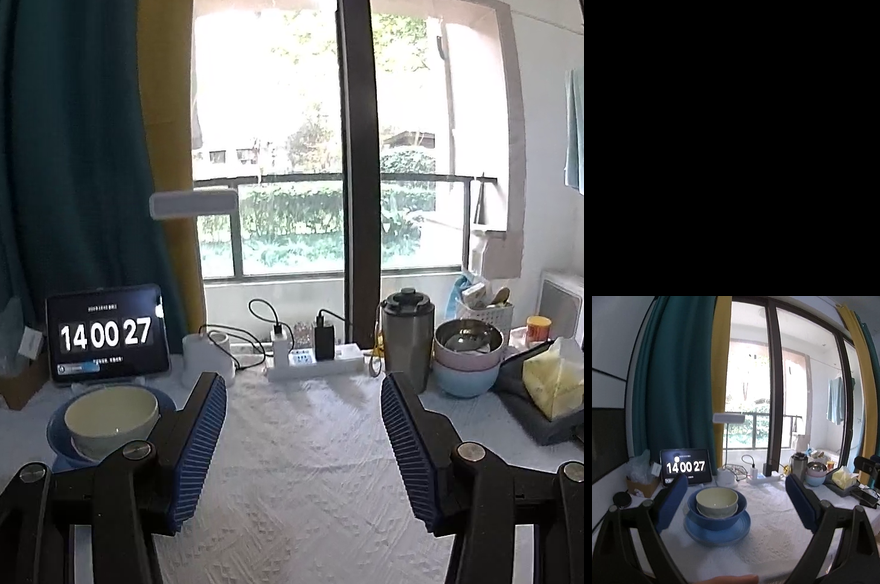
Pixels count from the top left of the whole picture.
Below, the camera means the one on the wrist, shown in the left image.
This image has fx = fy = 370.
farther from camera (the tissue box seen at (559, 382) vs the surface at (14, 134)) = surface at (14, 134)
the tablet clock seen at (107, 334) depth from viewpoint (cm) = 65.2
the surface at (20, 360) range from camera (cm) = 52.6
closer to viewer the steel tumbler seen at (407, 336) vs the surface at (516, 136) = steel tumbler seen at (407, 336)
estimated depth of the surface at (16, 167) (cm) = 57.6
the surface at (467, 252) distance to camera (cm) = 233.4
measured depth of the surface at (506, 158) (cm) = 199.2
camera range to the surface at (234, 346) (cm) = 78.3
